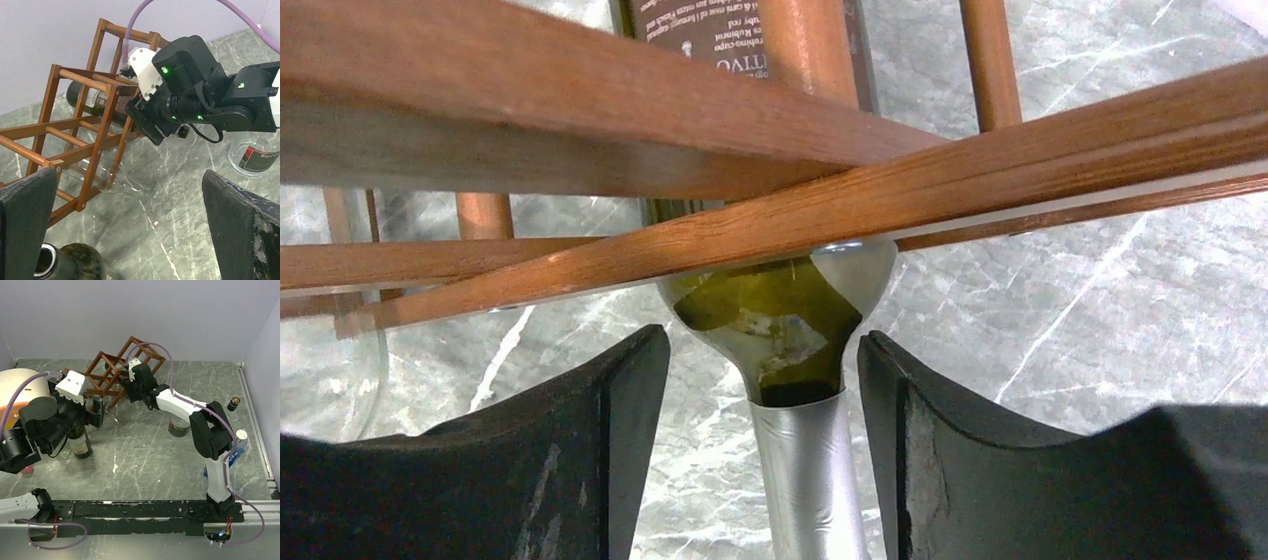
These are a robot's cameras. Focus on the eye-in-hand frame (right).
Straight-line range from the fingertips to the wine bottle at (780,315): 3.0 centimetres.
